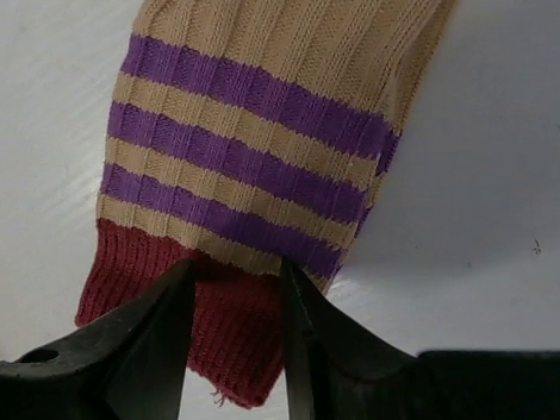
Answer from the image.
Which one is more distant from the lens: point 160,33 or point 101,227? point 101,227
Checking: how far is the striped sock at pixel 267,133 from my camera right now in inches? 5.0
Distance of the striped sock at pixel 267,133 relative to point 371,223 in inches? 1.6
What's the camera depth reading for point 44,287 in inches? 6.9
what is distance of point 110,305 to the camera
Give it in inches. 5.8
